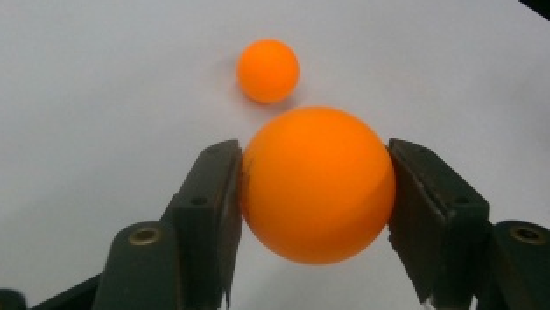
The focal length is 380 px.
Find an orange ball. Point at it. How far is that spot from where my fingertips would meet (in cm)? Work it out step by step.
Where the fingertips would meet: at (311, 168), depth ≈ 11.2 cm
Orange ball: at (267, 70), depth ≈ 22.6 cm
Forward = object depth − fingertip depth = 22.6 − 11.2 = 11.4 cm
Right of the fingertips ≈ -1.5 cm
Down from the fingertips ≈ -5.2 cm
Total distance = √(forward² + right² + down²) = √(11.4² + (-1.5)² + (-5.2)²) = 12.6 cm
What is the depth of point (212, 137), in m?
0.224
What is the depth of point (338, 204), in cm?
7.1
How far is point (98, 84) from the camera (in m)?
0.225
